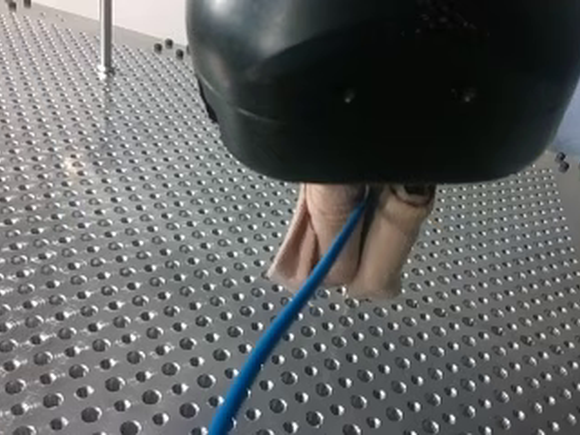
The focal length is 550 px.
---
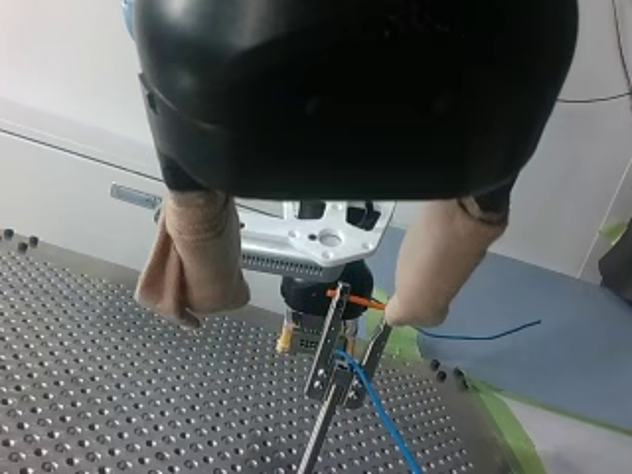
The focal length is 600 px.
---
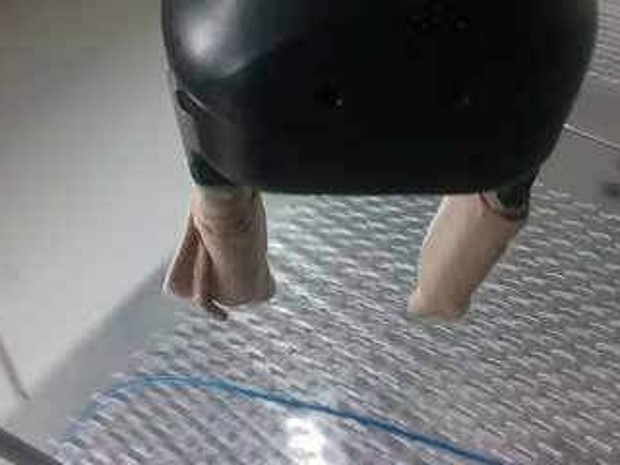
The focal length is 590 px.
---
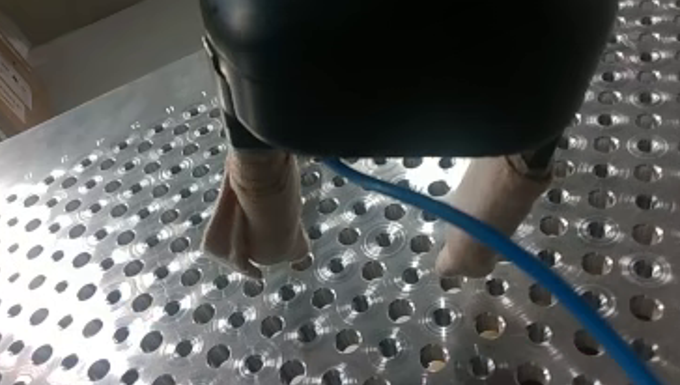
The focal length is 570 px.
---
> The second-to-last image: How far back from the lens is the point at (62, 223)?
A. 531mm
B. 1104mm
A. 531mm
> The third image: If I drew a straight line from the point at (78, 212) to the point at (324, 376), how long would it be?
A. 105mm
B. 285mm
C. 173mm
B. 285mm
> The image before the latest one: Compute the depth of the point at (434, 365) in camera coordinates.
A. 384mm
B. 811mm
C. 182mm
A. 384mm
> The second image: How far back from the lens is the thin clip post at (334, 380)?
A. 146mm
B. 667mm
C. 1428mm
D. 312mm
D. 312mm
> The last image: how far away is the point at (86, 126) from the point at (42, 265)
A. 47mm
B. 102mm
B. 102mm
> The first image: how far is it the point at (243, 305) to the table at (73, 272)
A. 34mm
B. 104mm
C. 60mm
B. 104mm
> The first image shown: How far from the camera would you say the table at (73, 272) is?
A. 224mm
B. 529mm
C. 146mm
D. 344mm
D. 344mm
